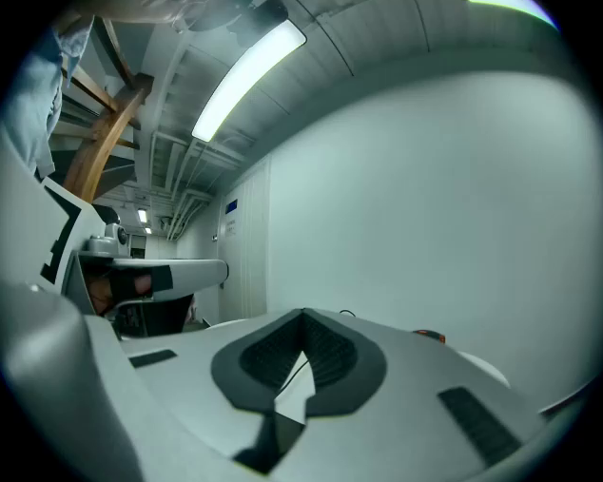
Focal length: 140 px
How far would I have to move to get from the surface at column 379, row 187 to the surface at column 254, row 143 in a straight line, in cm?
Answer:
150.3 cm
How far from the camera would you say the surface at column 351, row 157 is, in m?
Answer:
0.703 m
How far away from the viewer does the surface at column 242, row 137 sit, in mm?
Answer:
1326 mm
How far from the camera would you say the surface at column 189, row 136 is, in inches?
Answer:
43.8 in
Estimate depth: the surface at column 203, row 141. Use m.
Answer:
1.083 m
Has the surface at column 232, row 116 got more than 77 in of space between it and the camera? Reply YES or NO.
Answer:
NO
